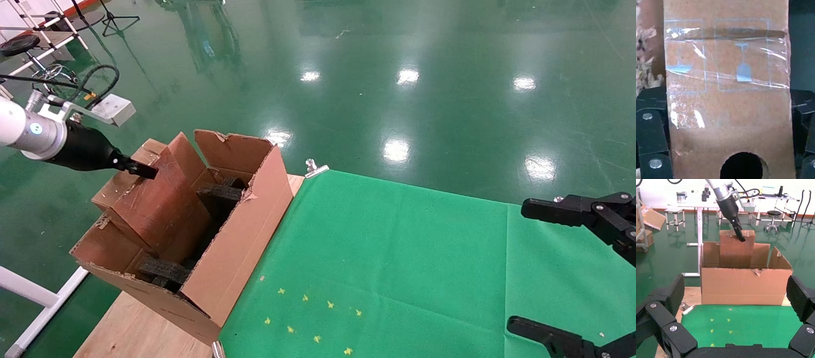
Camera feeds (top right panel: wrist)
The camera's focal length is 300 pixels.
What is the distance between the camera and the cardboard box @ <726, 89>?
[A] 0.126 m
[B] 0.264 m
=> A
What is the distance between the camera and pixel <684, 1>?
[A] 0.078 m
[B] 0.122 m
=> B
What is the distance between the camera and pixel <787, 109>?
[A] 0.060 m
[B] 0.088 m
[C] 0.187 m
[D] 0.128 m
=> D
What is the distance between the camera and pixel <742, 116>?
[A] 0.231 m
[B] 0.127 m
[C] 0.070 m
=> B
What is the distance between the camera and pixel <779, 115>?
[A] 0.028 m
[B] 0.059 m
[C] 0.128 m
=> C
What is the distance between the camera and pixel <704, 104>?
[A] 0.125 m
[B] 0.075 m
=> A
